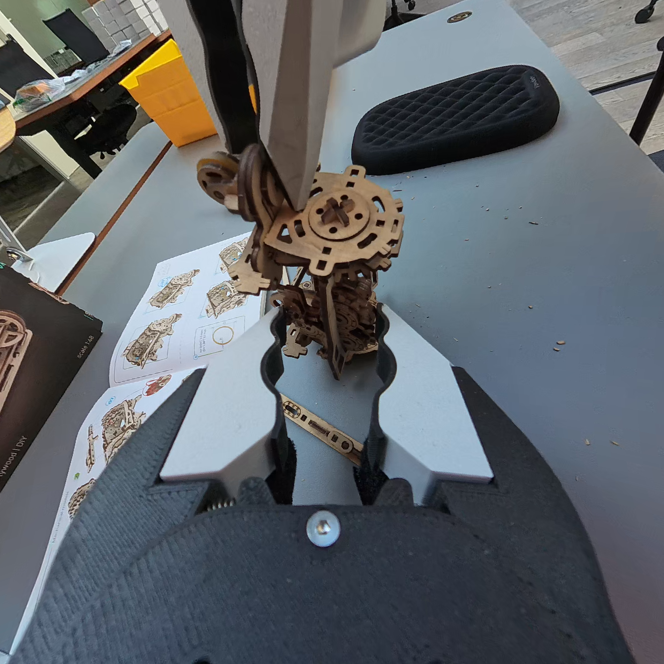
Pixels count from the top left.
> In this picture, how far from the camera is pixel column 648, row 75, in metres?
1.328 metres
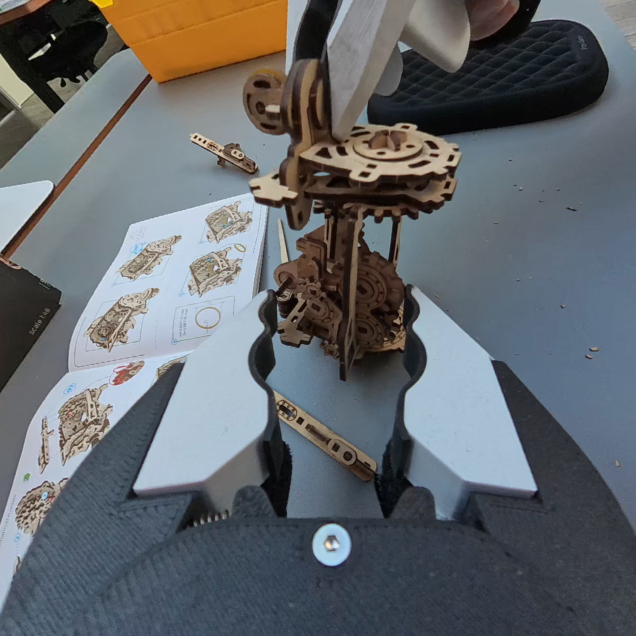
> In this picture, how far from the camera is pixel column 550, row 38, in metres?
0.254 metres
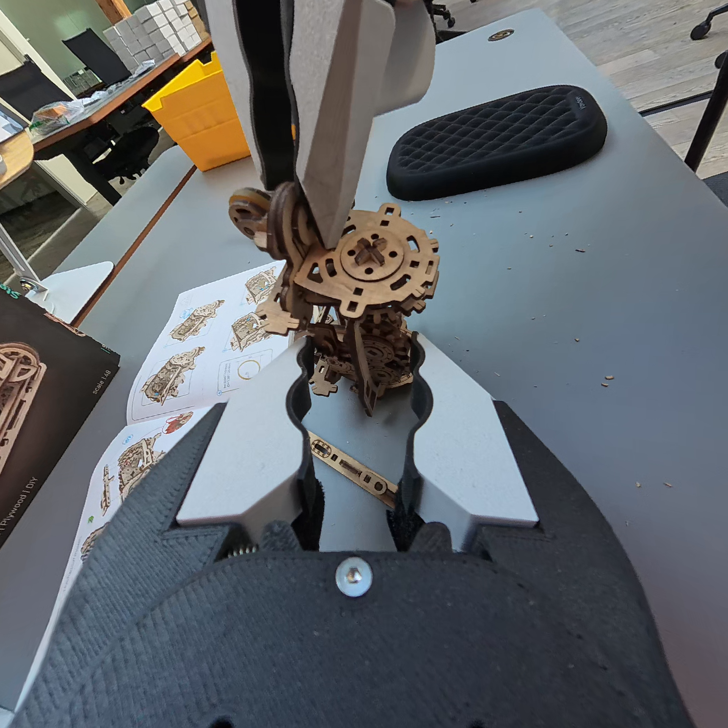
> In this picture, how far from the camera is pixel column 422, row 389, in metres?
0.100 metres
